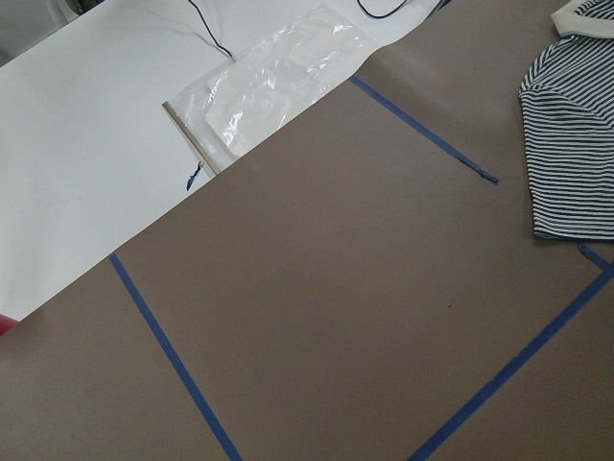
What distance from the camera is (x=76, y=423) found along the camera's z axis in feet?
1.57

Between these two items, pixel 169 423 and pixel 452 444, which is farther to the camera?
pixel 169 423

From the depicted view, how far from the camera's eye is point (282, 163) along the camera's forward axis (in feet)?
1.92

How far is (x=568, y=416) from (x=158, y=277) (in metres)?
0.45

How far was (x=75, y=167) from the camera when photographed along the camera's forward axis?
0.79m

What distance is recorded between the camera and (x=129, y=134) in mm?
803

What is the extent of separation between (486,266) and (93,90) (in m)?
0.80

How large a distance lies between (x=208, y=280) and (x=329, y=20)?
0.58m

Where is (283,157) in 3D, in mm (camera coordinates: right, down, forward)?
(-32, -100, 589)

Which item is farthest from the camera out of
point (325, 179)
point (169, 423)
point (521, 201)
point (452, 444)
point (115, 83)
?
point (115, 83)

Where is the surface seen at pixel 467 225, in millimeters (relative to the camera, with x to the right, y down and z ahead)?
(179, -9, 498)

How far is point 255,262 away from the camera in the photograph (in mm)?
527

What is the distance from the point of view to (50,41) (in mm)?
978

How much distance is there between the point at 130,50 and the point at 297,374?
773 millimetres

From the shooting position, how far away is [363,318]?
18.62 inches

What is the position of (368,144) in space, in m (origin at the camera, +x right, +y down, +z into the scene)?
(0.079, -0.114, 0.572)

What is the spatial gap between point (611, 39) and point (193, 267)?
1.988 feet

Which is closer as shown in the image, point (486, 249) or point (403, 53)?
point (486, 249)

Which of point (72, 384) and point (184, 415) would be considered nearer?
point (184, 415)

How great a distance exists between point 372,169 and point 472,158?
0.12 meters

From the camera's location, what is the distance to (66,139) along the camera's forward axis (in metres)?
0.83

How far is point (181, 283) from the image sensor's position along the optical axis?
53.2 cm

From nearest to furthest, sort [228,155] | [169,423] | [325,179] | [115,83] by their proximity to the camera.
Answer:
[169,423], [325,179], [228,155], [115,83]
